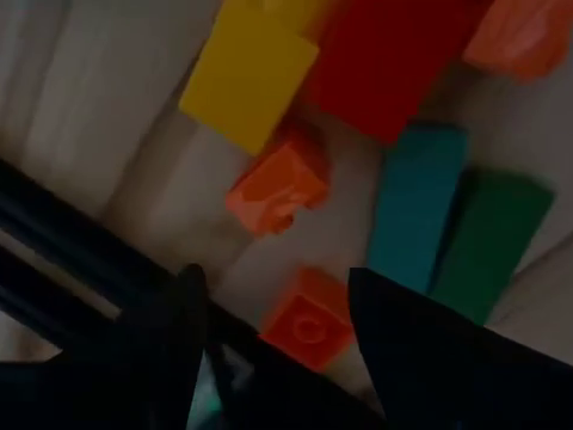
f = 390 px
Prompt: What's the orange block @ (309,329)'s width? Don't use digits.
Response: Three centimetres.

Prompt: Is the orange block @ (309,329) nearer to the camera than the blue block @ (424,165), or the other way round?
Response: The blue block.

